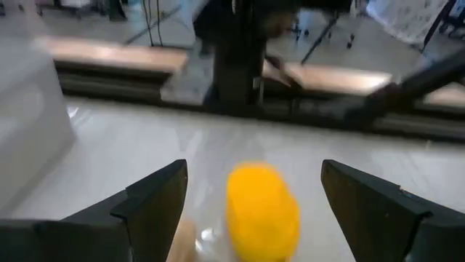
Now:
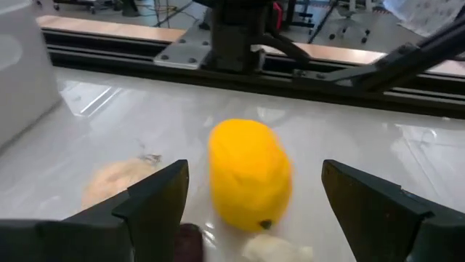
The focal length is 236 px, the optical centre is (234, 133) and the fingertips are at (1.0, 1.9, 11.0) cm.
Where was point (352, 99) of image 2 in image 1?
[345, 129]
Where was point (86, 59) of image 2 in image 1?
[90, 89]
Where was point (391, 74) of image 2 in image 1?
[380, 109]
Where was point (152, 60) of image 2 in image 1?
[157, 92]
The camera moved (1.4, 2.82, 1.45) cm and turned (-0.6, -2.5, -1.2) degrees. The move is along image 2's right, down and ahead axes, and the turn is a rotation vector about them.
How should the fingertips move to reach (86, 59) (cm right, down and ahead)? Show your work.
Same point in image 1: (90, 89)
Lens distortion: small
Without the rotation = (90, 89) rotated by (0.6, 2.5, 1.2) degrees = (104, 85)
Shift in y = 85 - 59 = 26 px
Pixels from centre = 85 - 133 = -48 px
Depth = (focal length × move down - pixels from centre × move ahead) / shift = (236 × 2.82 - (-48) × 1.45) / 26 = (665.52 - (-69.6)) / 26 = 735.12 / 26 = 28.3 cm
Right of the camera ≈ -18.0 cm
Down from the camera ≈ -8.9 cm
From the fingertips = (right, down, depth) - fingertips = (-18.0, -8.9, 28.3) - (1.0, 1.9, 11.0) = (-19.0, -10.8, 17.3) cm
If I closed now, would that point be between the fingertips? no
